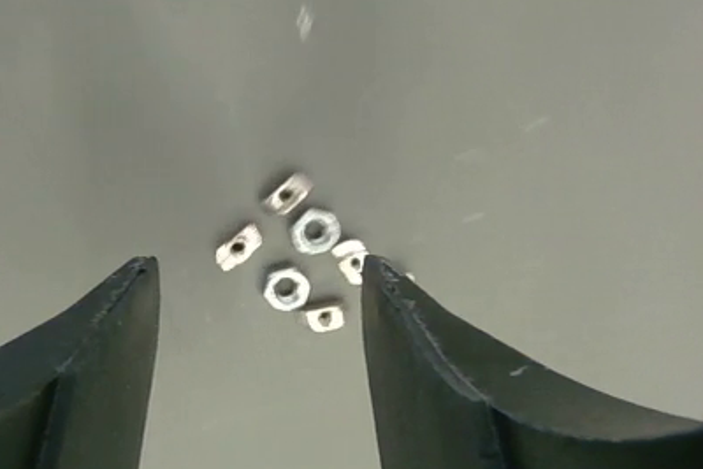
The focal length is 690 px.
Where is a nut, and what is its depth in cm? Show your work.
Pixel: (329, 223)
Edges: (297, 250), (332, 215)
Apparent span = √((332 - 297)² + (250 - 215)²) = 49 px
Physical span ≈ 1.5 cm
Depth = focal length · physical span / apparent span = 690 · 1.5 / 49 = 21.1 cm
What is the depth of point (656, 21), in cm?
20.3
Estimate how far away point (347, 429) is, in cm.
22.6
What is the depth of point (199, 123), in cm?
20.1
